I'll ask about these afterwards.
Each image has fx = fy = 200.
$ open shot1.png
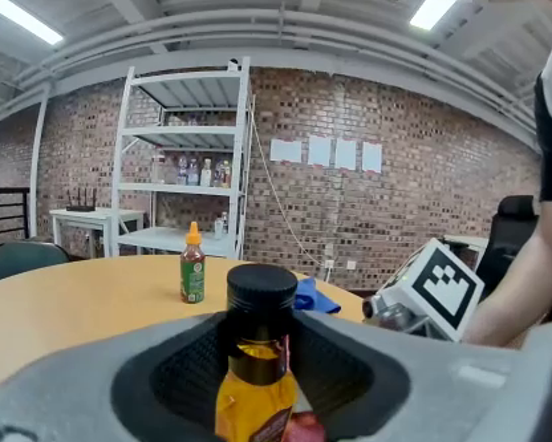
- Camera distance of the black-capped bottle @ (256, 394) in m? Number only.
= 0.09
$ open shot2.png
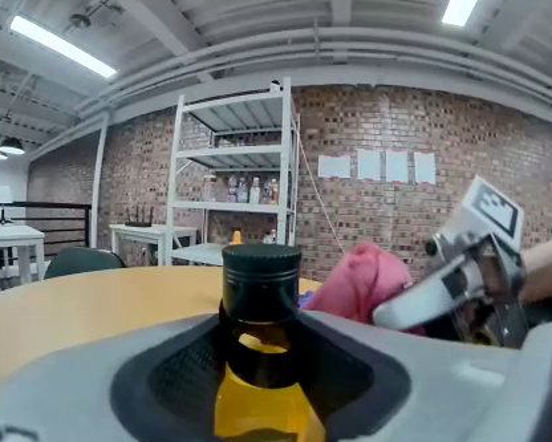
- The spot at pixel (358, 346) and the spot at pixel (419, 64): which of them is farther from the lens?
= spot at pixel (419, 64)
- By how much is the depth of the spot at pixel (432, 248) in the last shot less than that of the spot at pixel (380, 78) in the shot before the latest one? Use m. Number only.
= 1.64
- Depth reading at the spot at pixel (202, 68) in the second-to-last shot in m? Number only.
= 1.77
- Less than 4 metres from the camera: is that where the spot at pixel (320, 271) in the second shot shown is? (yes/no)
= Yes.
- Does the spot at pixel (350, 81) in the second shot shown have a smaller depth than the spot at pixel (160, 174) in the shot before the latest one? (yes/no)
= No.
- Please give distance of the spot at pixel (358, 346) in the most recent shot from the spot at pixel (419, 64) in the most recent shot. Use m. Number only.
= 2.84
